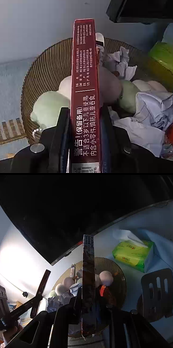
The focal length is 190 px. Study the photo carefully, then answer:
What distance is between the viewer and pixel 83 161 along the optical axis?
3.80 inches

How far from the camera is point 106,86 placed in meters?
0.198

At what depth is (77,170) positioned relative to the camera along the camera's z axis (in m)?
0.094

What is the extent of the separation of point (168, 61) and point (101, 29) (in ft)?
0.511

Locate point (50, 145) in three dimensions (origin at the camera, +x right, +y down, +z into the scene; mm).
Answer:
(-18, 30, 89)

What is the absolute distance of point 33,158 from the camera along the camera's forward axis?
0.246ft

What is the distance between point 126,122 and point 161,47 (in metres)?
0.279

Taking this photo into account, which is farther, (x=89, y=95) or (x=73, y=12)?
(x=73, y=12)

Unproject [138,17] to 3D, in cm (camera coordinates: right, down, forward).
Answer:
(5.7, -7.4, 18.7)

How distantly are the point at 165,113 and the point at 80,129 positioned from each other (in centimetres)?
13.7

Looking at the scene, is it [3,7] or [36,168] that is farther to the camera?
[3,7]

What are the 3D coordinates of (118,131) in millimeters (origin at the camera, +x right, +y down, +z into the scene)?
(17, 24, 97)

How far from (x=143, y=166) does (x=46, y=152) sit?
43 mm

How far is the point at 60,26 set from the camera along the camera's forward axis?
0.286m

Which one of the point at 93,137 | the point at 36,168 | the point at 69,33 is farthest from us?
the point at 69,33

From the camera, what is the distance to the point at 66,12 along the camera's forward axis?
0.267 meters

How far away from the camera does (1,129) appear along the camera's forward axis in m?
0.225

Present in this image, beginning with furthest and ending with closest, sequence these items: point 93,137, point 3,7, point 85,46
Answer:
1. point 3,7
2. point 85,46
3. point 93,137

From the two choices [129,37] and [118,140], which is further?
[129,37]

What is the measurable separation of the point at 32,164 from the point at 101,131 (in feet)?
0.147

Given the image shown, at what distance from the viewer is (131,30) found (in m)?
0.389

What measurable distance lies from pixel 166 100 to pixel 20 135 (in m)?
0.190

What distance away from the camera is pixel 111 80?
20.6 cm
